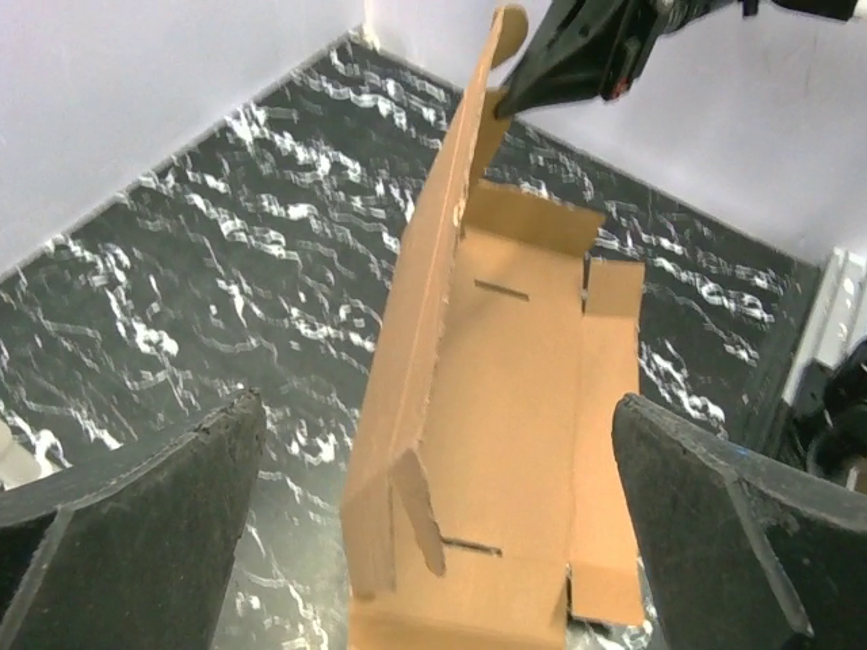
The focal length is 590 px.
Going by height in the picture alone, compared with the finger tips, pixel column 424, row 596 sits lower.
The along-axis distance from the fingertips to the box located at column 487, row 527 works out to 11.4 centimetres.
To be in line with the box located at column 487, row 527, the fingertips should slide 3.8 centimetres to the right.
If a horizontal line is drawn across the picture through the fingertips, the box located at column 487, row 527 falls below it.
